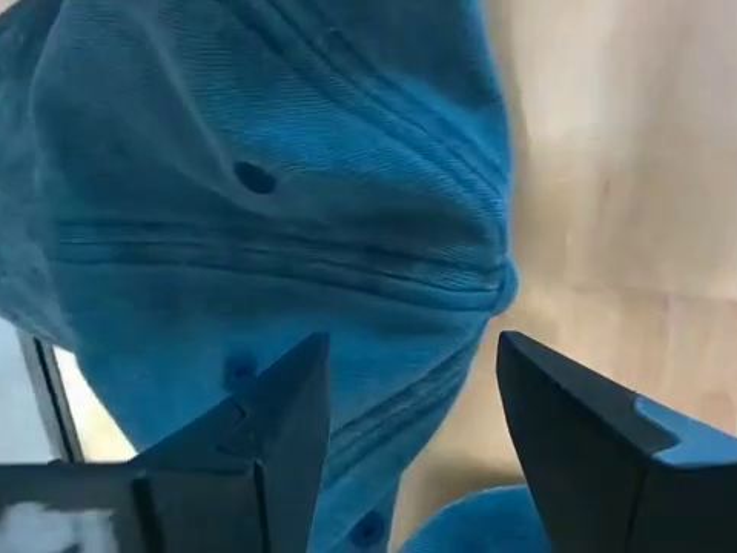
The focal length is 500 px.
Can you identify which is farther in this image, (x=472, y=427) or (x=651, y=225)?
(x=472, y=427)

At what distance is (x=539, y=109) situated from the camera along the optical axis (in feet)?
0.39

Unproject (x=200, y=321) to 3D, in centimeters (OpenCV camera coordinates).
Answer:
(-4.5, 1.2, 13.4)

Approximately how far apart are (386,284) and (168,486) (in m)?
0.09

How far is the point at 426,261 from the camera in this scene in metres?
0.12

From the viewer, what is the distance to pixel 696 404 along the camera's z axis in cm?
12.2

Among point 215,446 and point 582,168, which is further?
point 582,168

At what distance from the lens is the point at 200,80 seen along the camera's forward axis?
114 millimetres

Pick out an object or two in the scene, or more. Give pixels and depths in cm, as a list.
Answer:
- blue hat (240, 215): 12.5 cm

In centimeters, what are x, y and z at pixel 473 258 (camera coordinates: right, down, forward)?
(2.5, -0.4, 11.8)

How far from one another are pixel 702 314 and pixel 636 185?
0.04 metres

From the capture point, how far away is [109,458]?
262 mm

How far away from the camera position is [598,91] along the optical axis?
0.366 ft

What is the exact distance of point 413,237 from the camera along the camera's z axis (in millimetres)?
119

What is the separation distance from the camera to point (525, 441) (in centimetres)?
9.1

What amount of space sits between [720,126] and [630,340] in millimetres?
53

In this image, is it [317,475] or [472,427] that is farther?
[472,427]

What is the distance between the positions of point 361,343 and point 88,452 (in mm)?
223
